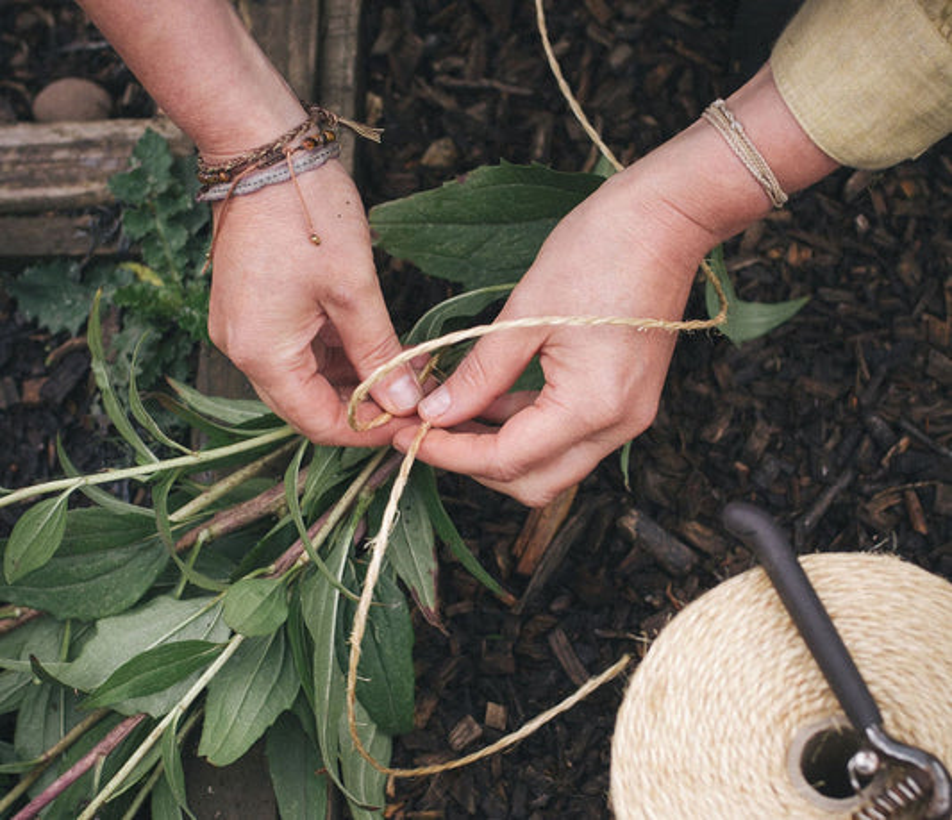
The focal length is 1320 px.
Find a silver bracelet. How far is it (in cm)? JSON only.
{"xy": [272, 174], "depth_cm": 49.0}
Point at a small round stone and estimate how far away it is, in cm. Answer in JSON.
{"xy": [72, 102], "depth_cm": 75.1}
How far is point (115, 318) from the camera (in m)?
0.701
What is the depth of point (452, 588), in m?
0.670
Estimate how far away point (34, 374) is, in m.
0.724
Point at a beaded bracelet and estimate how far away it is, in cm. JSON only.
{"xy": [277, 163], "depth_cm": 49.1}
